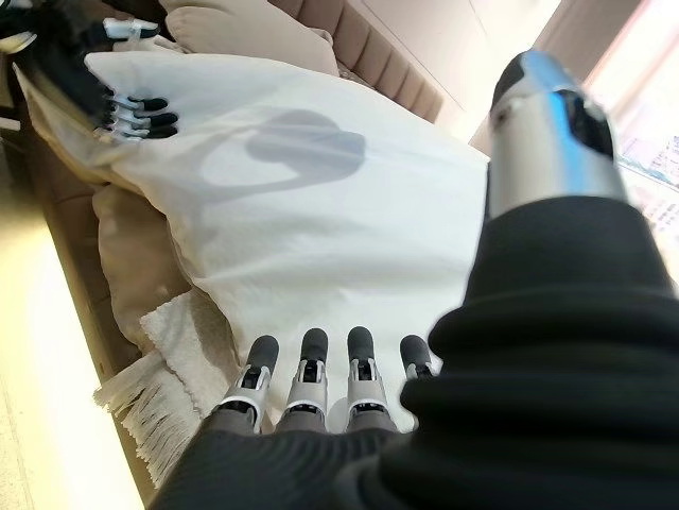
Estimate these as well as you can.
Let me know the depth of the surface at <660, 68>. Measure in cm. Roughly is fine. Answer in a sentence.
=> Judging by eye, the surface at <660, 68> is 219 centimeters from the camera.
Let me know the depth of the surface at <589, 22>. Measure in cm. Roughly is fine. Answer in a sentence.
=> Judging by eye, the surface at <589, 22> is 230 centimeters from the camera.
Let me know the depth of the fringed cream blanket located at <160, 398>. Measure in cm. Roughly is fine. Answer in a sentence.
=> Judging by eye, the fringed cream blanket located at <160, 398> is 28 centimeters from the camera.
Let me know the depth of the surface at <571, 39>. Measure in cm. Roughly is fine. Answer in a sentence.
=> Judging by eye, the surface at <571, 39> is 239 centimeters from the camera.
